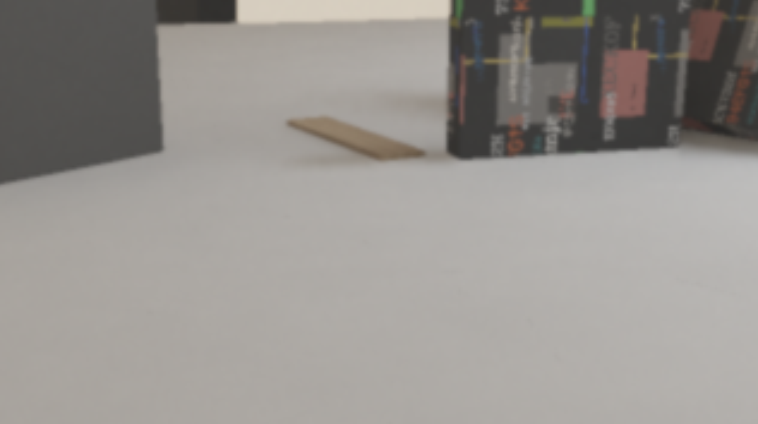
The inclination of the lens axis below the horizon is 15 deg.
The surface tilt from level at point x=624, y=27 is 90 deg.
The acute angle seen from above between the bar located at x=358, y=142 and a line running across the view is 61 deg.
